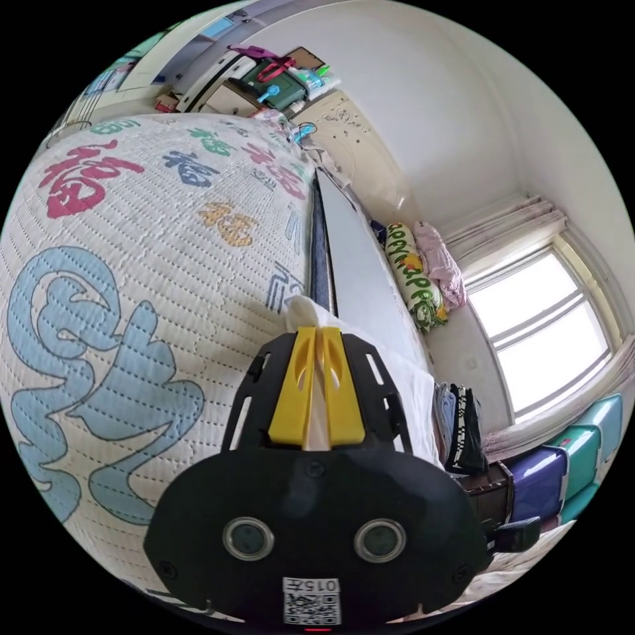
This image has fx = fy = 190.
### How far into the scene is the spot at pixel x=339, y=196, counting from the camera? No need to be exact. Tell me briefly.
About 4 ft from the camera.

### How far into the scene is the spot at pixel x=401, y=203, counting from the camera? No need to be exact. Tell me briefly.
About 8 ft from the camera.

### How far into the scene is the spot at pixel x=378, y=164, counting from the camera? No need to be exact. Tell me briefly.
About 6 ft from the camera.

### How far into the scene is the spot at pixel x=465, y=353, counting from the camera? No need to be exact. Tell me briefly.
About 6 ft from the camera.

